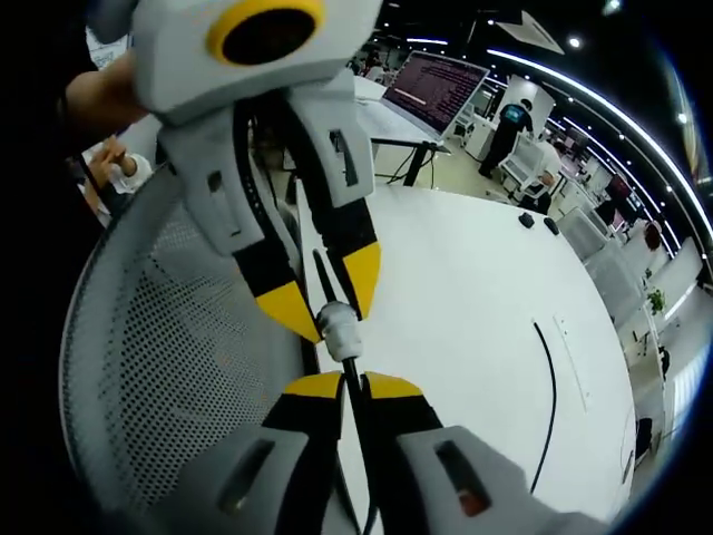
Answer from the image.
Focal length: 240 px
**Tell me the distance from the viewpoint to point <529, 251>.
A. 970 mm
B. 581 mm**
B

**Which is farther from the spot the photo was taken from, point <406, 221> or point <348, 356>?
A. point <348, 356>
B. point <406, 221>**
B

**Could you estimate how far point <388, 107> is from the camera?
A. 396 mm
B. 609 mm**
B

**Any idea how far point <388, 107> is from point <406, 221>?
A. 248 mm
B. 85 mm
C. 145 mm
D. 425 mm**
D

